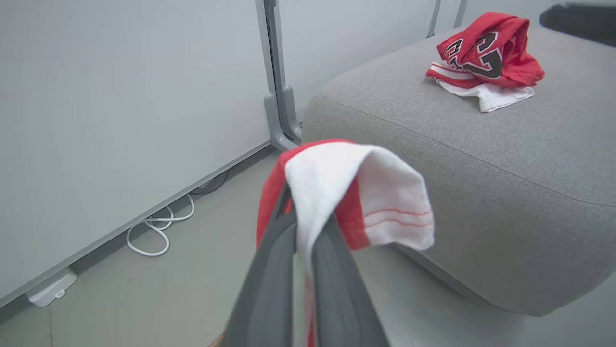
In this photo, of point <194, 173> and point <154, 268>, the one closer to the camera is point <154, 268>.
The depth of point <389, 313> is 475 mm.
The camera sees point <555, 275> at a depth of 281 mm.
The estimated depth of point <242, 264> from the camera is 577 mm.
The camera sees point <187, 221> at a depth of 683 mm.
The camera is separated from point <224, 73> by 607 mm.
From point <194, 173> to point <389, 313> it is 606 mm.
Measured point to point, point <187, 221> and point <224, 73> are 435 mm apart.
